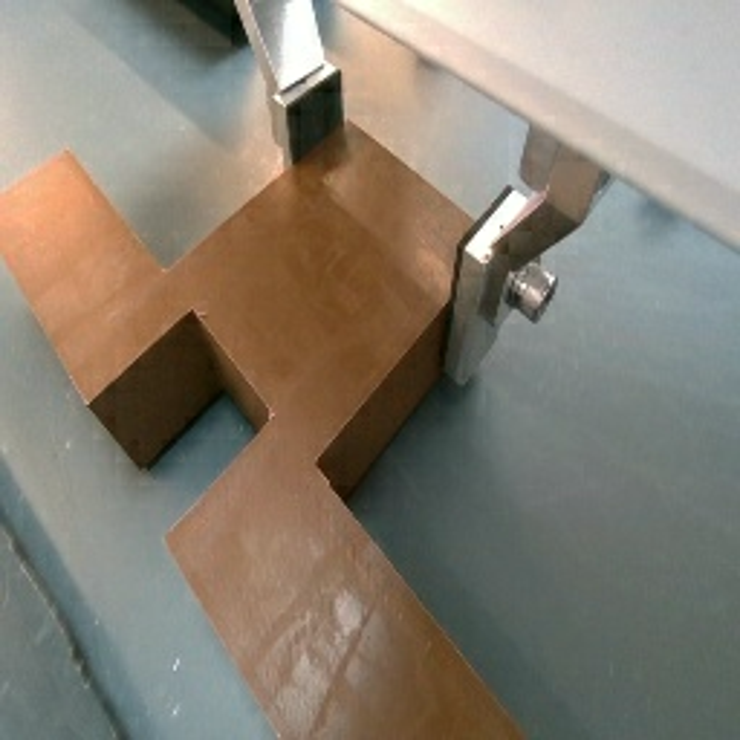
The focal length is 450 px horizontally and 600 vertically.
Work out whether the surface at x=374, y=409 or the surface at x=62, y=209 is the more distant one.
surface at x=62, y=209
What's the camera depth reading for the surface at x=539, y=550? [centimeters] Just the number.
12.3
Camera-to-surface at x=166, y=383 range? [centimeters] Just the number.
13.2
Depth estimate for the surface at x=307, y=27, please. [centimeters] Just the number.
14.2
